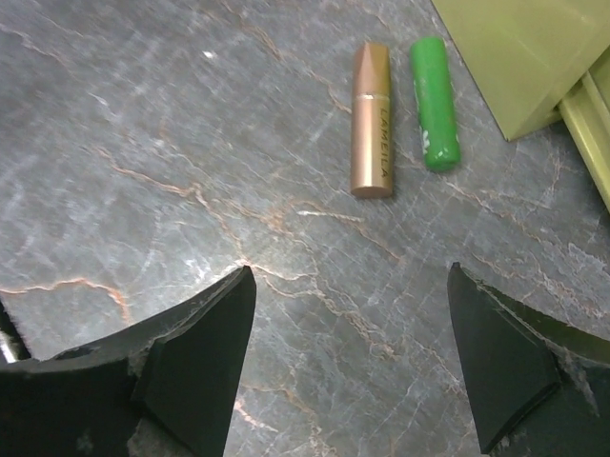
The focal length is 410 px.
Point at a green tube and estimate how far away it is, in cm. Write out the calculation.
Pixel: (429, 52)
Edges: (426, 37), (444, 171)
Apparent size = sqrt((444 - 426)^2 + (171 - 37)^2) = 135 px
Real size ≈ 7.2 cm
Depth = focal length * real size / apparent size = 410 * 7.2 / 135 = 21.9 cm
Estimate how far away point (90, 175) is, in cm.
22.1
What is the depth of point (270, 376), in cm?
19.7
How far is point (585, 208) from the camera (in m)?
0.211
